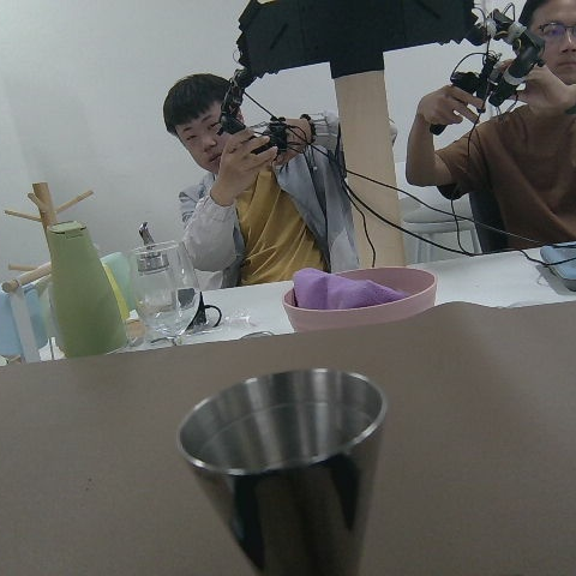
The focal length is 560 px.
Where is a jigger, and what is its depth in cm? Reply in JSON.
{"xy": [280, 449], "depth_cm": 14.8}
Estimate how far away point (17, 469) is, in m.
0.36
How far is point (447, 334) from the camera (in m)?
0.48
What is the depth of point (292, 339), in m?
0.53
